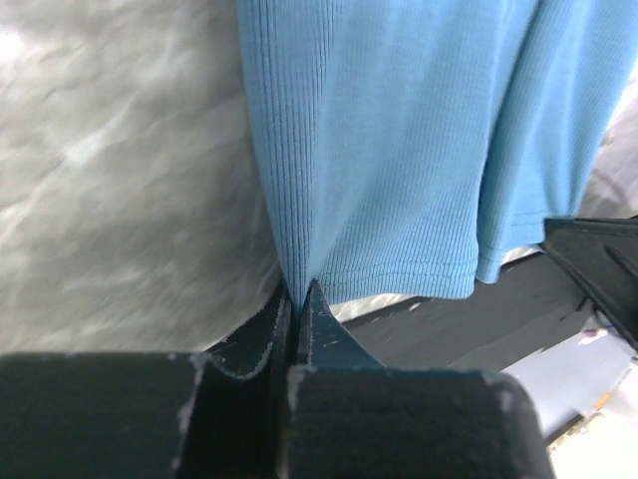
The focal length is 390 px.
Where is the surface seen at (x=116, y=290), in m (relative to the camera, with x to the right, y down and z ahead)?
(-0.061, 0.015, 0.118)

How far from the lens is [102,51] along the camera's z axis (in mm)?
87

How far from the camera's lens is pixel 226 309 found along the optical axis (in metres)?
0.144

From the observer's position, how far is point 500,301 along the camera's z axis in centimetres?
25.6

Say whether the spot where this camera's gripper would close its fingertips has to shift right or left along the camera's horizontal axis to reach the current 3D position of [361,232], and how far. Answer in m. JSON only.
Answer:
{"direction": "right", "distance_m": 0.023}

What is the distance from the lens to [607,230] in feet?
0.653

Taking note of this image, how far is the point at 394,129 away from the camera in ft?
0.461

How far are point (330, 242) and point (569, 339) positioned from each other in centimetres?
35.6

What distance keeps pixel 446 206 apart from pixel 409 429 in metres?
0.141

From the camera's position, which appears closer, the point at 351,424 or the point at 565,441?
the point at 351,424

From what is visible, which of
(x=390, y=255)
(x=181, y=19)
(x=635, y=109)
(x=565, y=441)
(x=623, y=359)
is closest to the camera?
(x=181, y=19)

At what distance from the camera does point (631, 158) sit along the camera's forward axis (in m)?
0.250

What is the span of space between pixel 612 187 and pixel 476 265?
0.158 metres

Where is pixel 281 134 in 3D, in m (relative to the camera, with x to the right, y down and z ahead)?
(-0.010, -0.031, 0.112)

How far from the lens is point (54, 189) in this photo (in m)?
0.096

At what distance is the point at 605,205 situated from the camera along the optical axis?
0.875 feet

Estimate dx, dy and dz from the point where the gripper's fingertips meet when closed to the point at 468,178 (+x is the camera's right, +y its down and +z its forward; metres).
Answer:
(0.067, -0.044, 0.009)

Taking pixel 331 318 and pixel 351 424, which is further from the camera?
pixel 331 318

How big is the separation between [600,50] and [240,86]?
0.550 ft

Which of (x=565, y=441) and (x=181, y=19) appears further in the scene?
(x=565, y=441)

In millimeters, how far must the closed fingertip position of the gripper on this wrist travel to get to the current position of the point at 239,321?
27

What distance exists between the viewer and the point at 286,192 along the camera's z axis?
0.120m

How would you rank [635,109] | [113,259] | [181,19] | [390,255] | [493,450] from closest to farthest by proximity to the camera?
[493,450] → [181,19] → [113,259] → [390,255] → [635,109]

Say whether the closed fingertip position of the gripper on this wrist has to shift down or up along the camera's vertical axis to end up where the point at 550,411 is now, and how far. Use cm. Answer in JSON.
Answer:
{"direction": "down", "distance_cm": 21.0}

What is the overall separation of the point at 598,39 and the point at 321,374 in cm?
21.0

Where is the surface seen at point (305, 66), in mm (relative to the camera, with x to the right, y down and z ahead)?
(-3, -48, 107)

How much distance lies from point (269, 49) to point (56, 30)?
0.047 meters
